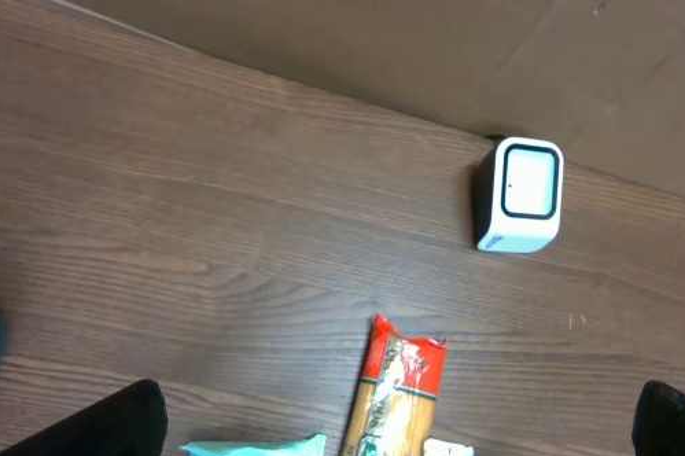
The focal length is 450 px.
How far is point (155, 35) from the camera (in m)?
0.537
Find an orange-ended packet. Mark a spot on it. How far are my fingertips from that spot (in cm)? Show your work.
Where the fingertips would meet: at (390, 406), depth ≈ 9.5 cm
Orange-ended packet: at (398, 389), depth ≈ 45.3 cm
Ahead = object depth − fingertip depth = 45.3 − 9.5 = 35.8 cm
Right of the fingertips ≈ 0.5 cm
Down from the fingertips ≈ 10.9 cm
Total distance = √(ahead² + right² + down²) = √(35.8² + 0.5² + 10.9²) = 37.4 cm
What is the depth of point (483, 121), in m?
0.589
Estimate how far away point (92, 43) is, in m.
0.516
